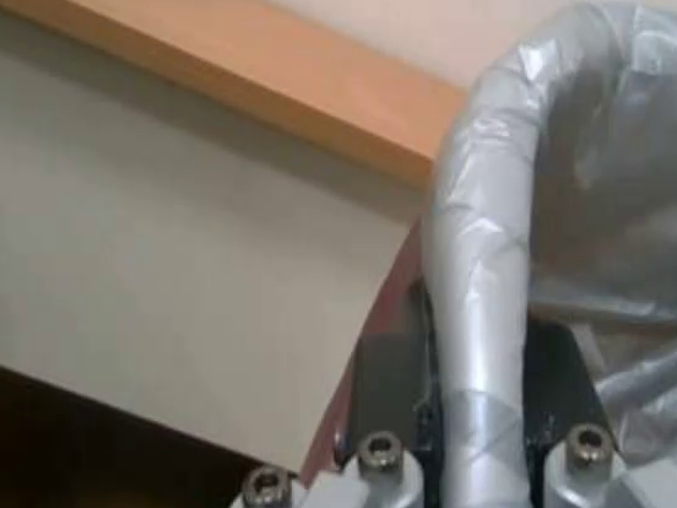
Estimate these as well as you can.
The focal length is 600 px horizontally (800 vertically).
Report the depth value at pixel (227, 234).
33.4 cm.

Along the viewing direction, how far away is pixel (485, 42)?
61.5 cm.

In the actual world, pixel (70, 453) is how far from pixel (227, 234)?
40.7 cm.

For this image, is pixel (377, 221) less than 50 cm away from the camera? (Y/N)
Y.

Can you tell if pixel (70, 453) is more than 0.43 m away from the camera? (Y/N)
Y.

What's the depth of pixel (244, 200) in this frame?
32.8 cm.

